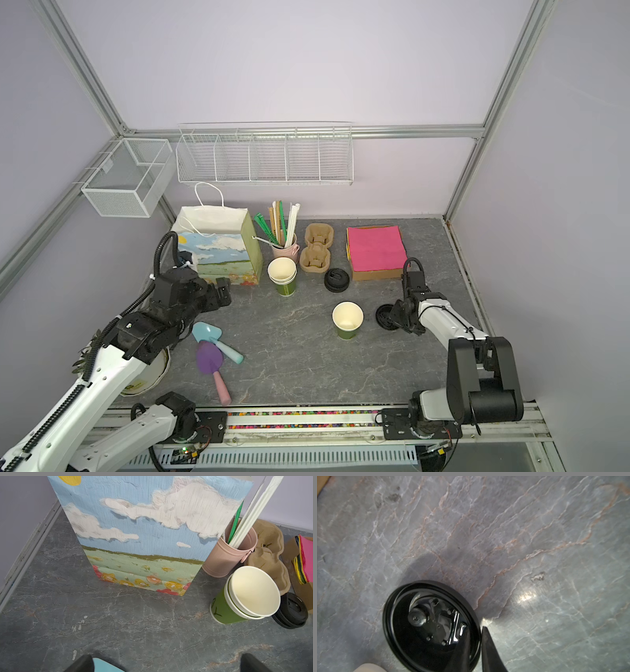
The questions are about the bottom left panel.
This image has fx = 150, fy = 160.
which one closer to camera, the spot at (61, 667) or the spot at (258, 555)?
Looks like the spot at (61, 667).
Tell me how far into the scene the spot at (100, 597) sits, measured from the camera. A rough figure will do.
14 inches from the camera.
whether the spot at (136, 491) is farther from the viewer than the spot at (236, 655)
Nope
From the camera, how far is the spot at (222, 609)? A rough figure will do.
12 inches.
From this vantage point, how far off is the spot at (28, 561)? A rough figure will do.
It's 15 inches away.
